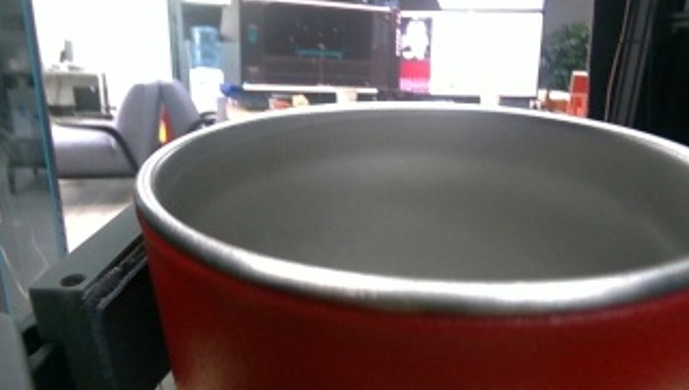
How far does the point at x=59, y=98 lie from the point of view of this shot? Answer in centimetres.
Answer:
372.1 centimetres
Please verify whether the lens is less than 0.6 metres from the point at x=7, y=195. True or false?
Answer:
false
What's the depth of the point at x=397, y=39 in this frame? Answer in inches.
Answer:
75.4 inches
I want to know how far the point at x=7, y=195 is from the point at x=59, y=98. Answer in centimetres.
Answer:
284.5 centimetres
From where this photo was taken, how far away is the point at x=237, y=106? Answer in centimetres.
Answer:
172.3 centimetres
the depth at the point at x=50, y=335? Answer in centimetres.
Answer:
7.0 centimetres
